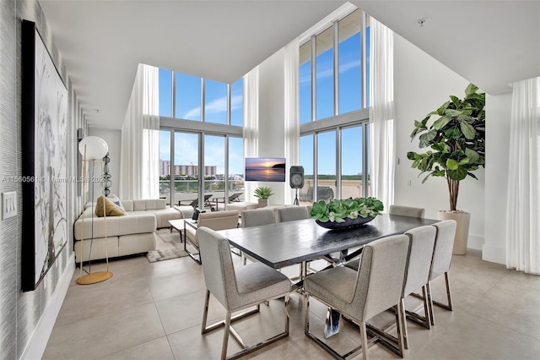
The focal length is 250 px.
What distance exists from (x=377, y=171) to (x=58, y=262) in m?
5.08

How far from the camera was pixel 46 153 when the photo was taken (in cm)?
175

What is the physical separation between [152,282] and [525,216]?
4701mm

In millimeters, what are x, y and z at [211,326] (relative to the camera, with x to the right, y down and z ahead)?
(-481, 1202, 2027)

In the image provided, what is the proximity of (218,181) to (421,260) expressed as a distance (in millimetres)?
6703

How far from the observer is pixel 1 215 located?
1138 mm

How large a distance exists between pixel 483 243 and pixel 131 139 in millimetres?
7785

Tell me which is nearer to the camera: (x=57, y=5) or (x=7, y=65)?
(x=7, y=65)

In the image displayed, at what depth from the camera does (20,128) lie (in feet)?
4.46

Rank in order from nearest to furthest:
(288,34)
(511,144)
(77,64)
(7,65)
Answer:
(7,65), (288,34), (77,64), (511,144)

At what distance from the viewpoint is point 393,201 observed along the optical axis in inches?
191

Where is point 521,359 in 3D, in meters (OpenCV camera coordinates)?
(1.71, 1.22, 1.68)

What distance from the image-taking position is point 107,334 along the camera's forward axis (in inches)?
77.7

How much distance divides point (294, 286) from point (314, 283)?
0.19 m

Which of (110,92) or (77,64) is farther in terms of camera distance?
(110,92)

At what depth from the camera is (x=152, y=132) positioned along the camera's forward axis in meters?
6.69

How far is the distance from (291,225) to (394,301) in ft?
3.73

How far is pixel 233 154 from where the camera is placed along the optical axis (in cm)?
821

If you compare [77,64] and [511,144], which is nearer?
[77,64]

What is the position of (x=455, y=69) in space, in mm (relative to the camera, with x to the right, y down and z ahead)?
(2082, -1238, 2775)

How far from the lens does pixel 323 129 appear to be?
21.7 feet

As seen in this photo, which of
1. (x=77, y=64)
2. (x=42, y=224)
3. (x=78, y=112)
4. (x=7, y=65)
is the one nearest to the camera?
(x=7, y=65)

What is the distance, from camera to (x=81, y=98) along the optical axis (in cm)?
385
